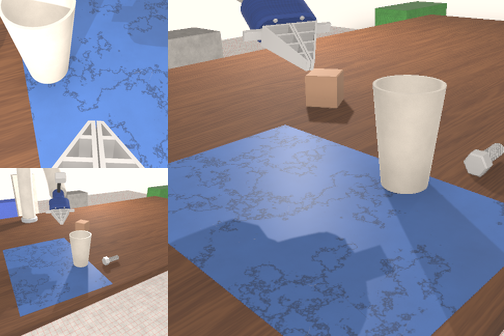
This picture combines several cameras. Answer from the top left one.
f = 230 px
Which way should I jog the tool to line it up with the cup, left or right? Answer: left
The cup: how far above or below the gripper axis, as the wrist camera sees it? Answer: 1.2 in up
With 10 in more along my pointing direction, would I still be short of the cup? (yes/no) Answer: no
